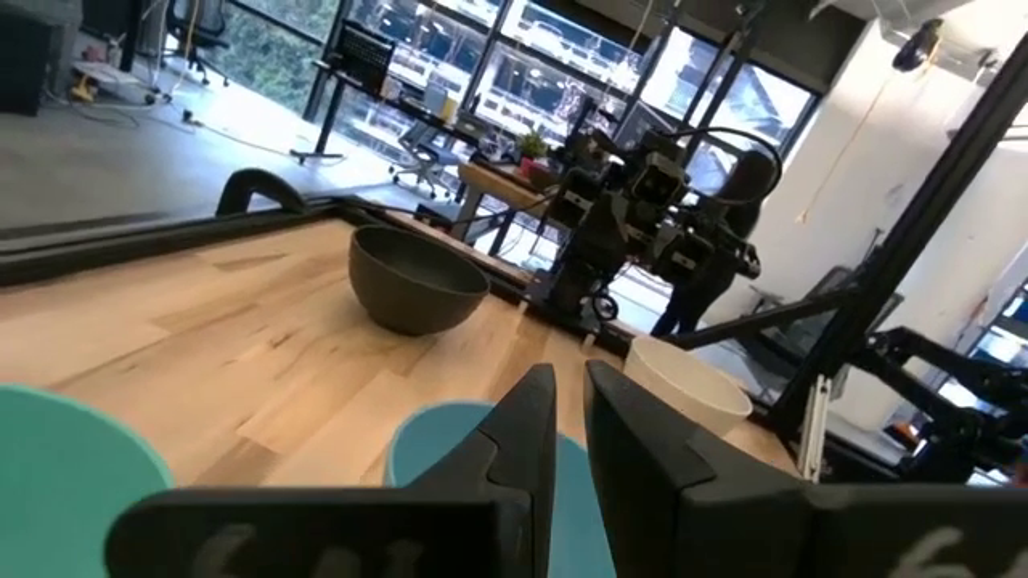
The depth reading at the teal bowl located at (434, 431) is 0.291 m.
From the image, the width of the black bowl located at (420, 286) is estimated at 0.130 m.
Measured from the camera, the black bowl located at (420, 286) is 0.477 m away.
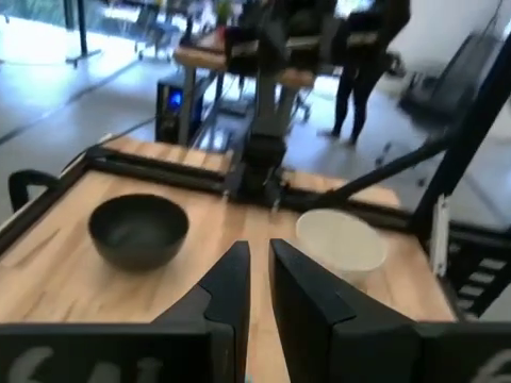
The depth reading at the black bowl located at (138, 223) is 0.581 m.
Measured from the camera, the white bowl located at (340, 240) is 0.620 m away.
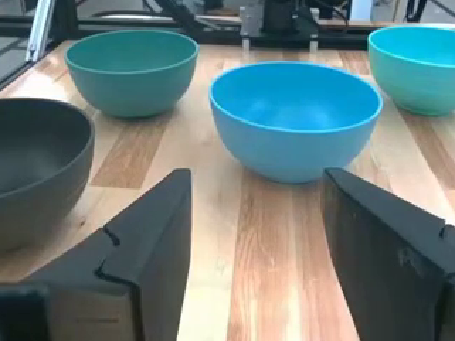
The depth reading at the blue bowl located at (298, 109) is 0.477 m.
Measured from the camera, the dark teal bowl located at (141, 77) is 0.456 m away.
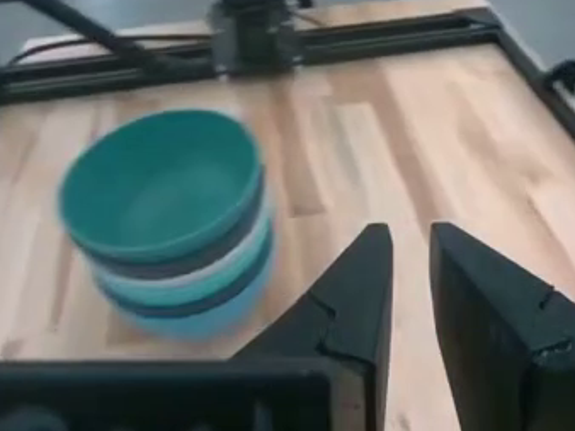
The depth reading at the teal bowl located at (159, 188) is 0.465 m.
